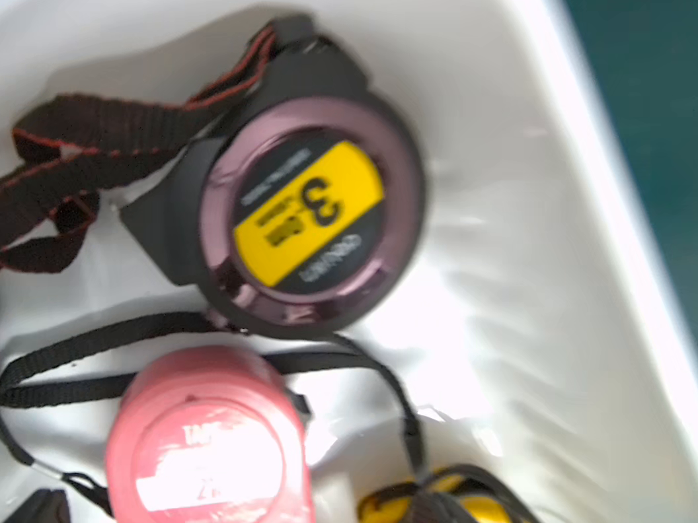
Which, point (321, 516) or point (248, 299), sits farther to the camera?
point (321, 516)

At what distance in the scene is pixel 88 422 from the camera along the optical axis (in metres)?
0.123

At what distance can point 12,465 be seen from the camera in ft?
0.370

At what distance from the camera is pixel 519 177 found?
9.6 centimetres

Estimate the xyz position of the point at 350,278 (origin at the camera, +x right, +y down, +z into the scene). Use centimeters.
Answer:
(-0.1, 0.4, 10.3)

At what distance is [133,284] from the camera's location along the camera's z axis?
0.394 ft

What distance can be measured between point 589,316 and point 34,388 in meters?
0.143

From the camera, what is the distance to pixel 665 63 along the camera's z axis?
157 mm

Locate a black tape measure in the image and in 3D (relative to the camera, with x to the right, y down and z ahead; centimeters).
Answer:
(308, 213), at (-1.0, -1.0, 9.7)

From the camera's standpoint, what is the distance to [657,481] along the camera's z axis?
0.385 ft

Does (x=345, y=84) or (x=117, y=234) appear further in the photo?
(x=117, y=234)

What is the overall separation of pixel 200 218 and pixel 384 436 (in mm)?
97

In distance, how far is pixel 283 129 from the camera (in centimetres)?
9.2

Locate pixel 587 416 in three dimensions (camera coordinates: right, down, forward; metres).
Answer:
(0.057, 0.036, 0.128)

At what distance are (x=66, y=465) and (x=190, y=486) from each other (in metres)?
0.049

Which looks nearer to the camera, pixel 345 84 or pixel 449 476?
pixel 345 84

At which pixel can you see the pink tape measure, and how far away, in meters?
(208, 457), 0.111 meters

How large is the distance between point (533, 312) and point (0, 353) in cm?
14.6

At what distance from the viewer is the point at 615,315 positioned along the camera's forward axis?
0.318 feet
